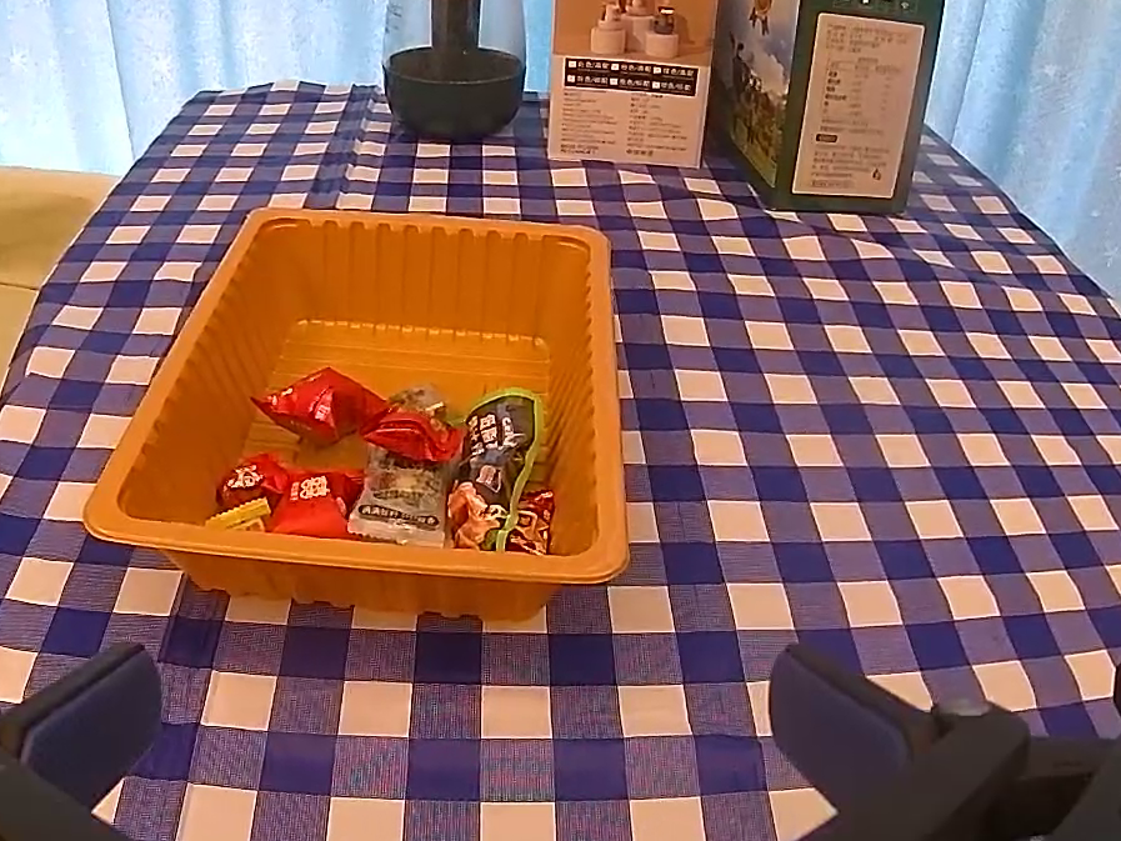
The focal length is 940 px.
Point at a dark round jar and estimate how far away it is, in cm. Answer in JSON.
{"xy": [455, 41], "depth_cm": 76.5}
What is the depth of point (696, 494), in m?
0.465
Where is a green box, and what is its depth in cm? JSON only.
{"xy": [836, 66], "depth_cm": 63.3}
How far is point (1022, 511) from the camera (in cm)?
45.0
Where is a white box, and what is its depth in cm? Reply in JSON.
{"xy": [632, 48], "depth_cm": 71.1}
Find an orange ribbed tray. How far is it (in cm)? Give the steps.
Location: (193, 398)
Edge pixels: (145, 393), (621, 432)
Apparent span = sqrt((621 - 145)^2 + (432 - 393)^2) = 478 px
Real span: about 21.7 cm
Depth = focal length * real span / apparent span = 940 * 21.7 / 478 = 42.7 cm
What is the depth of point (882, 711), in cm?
10.0
